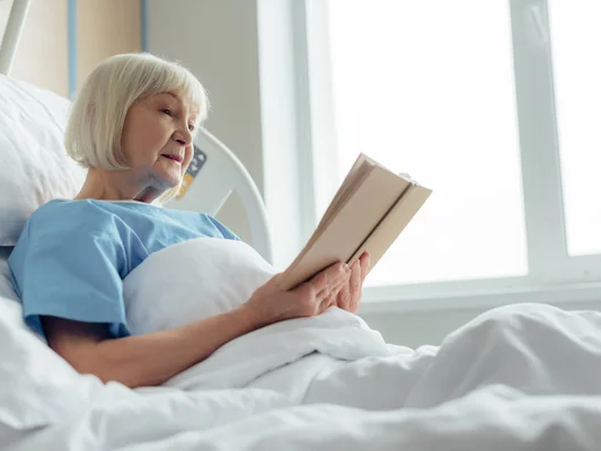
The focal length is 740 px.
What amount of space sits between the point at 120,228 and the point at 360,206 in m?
0.36

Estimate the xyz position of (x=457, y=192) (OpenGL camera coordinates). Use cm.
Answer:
(46, 10, -220)

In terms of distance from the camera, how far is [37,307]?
0.92 meters

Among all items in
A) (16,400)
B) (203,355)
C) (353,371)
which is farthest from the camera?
(203,355)

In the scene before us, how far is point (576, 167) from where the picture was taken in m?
2.03

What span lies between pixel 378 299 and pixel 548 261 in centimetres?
47

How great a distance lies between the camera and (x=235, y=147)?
2.19 metres

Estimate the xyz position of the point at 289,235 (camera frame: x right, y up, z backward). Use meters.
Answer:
(-0.03, -0.03, -2.28)

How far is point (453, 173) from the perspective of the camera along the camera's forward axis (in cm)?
221

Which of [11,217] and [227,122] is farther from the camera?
[227,122]

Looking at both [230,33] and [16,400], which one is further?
[230,33]

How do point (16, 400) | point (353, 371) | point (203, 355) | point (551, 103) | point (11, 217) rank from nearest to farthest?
point (16, 400)
point (353, 371)
point (203, 355)
point (11, 217)
point (551, 103)

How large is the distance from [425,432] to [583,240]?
1.77 metres

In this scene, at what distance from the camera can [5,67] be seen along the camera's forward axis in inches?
58.8

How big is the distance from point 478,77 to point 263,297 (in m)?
1.46

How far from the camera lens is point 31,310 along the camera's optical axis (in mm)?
915

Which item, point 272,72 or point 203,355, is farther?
point 272,72

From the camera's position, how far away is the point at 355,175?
0.93 metres

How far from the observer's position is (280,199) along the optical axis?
2.23 metres

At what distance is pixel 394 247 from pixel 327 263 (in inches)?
50.7

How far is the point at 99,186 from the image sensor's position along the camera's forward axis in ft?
4.08

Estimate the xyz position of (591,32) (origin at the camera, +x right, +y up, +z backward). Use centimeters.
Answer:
(80, 53, -205)

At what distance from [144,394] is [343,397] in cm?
24
